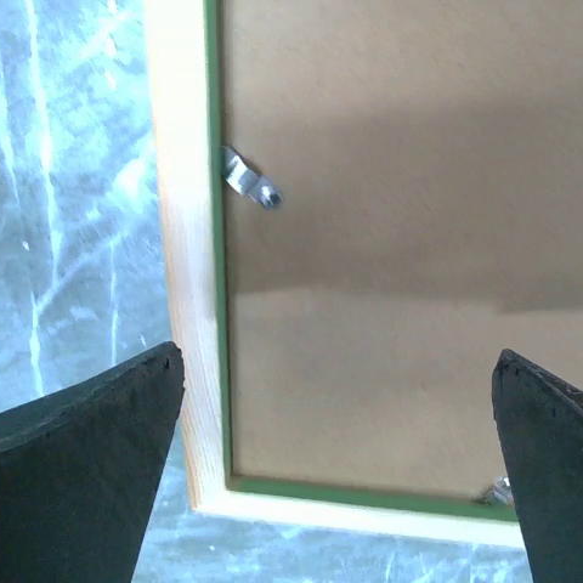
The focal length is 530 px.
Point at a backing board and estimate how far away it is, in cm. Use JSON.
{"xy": [573, 173], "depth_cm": 15.3}
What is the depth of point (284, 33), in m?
0.140
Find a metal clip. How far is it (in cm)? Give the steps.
Location: (248, 182)
Edges: (223, 161), (277, 205)
Size in the image = sqrt((277 - 223)^2 + (205 - 161)^2) = 70 px
Real size ≈ 2.0 cm
Distance = focal length * real size / size in the image = 530 * 2.0 / 70 = 15.1 cm
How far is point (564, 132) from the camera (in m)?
0.148
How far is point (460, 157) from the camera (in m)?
0.153
